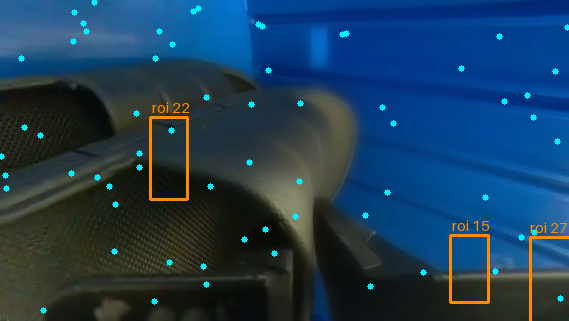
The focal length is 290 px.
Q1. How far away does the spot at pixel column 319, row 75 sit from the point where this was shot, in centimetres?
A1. It's roughly 16.5 cm from the lens.

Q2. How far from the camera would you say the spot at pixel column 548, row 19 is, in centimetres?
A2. The spot at pixel column 548, row 19 sits about 9.8 cm away.

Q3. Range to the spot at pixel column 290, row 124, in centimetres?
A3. About 10.5 cm from the camera.

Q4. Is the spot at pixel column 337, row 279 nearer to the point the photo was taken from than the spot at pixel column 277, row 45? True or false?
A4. true

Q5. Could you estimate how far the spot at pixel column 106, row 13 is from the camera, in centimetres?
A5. The camera is 13.2 cm from the spot at pixel column 106, row 13.

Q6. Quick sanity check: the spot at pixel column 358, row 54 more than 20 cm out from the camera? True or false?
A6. false

